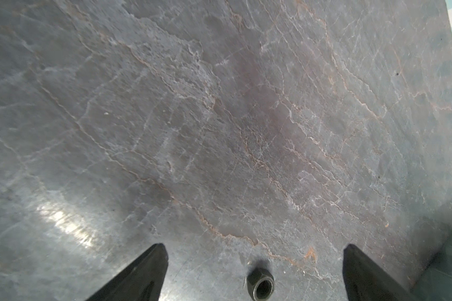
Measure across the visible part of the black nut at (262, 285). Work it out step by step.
Physical size ~ 2.3 cm
Opposite edges: (247, 285), (274, 285)
Apparent size = 274 - 247 = 27 px
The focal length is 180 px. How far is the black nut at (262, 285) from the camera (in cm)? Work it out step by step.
Distance = focal length * physical size / apparent size = 180 * 2.3 / 27 = 15.3 cm
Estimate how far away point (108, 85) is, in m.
0.108
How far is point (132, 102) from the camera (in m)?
0.114
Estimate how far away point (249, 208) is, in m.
0.153
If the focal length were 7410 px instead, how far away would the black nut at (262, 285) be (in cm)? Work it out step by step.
Distance = focal length * physical size / apparent size = 7410 * 2.3 / 27 = 631.2 cm
